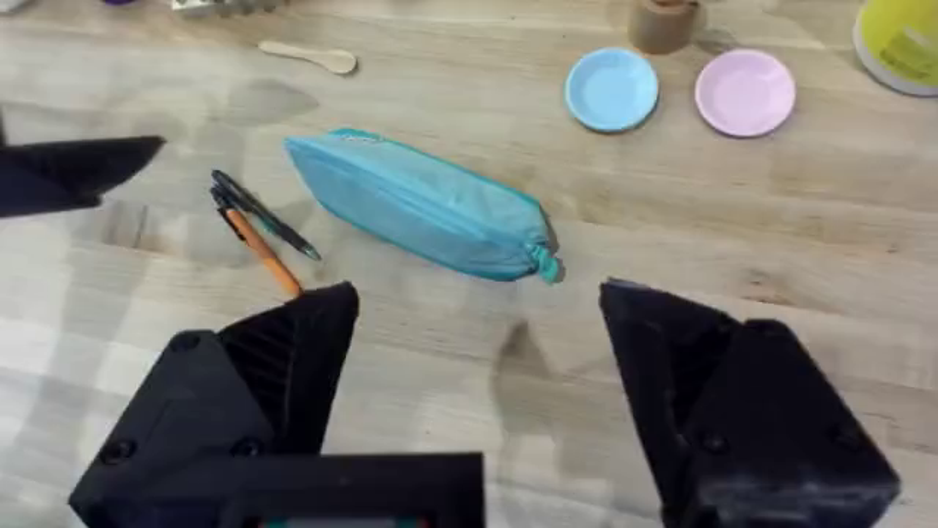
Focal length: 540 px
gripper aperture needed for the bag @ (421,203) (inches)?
Best guess: 3.2 inches.
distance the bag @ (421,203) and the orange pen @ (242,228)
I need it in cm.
Straight line: 21.6 centimeters.
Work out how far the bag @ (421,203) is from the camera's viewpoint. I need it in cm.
The depth is 39.4 centimeters.
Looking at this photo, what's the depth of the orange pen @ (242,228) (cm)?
It's about 51.0 centimeters away.
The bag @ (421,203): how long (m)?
I'd put the bag @ (421,203) at 0.228 meters.
